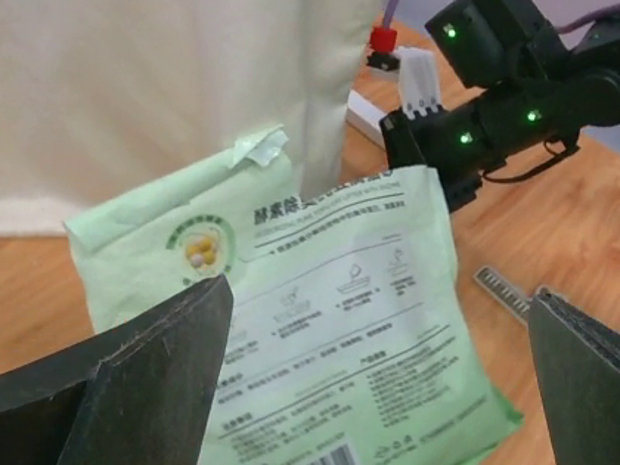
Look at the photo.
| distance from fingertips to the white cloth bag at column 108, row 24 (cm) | 32.4 |
